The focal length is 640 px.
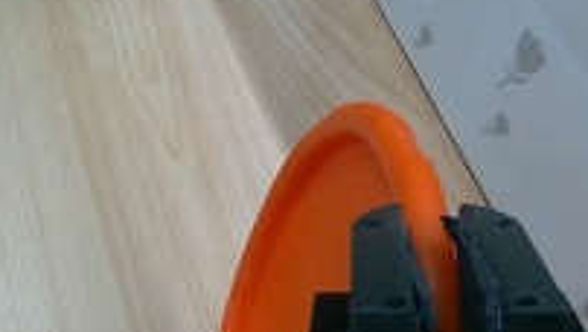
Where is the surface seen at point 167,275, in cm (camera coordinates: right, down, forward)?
(-5.5, 4.9, 28.8)

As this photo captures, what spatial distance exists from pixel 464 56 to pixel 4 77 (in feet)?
0.762

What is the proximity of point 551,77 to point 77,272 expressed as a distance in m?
0.218

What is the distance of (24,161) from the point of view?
1.042 feet

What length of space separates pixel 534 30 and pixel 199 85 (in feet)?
0.582

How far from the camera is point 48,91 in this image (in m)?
0.342

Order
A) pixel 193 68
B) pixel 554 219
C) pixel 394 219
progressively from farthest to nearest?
1. pixel 193 68
2. pixel 554 219
3. pixel 394 219

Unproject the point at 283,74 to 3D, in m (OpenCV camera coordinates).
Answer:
(-0.004, -0.050, 0.361)

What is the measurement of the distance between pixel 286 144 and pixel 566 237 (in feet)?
0.482

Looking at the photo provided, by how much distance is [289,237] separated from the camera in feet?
0.751

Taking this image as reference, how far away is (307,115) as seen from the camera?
13.61 inches

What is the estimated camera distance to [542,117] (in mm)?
259

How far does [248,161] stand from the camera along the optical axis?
32.5 cm

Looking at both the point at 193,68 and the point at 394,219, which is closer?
the point at 394,219

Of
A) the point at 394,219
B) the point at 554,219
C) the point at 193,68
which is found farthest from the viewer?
the point at 193,68

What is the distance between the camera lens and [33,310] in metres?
0.277

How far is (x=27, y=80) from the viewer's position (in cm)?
34.5

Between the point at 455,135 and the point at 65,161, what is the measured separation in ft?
0.641

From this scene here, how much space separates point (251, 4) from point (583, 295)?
250mm

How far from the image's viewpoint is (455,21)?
30.9 cm

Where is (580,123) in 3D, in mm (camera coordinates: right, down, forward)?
(113, -17, 238)
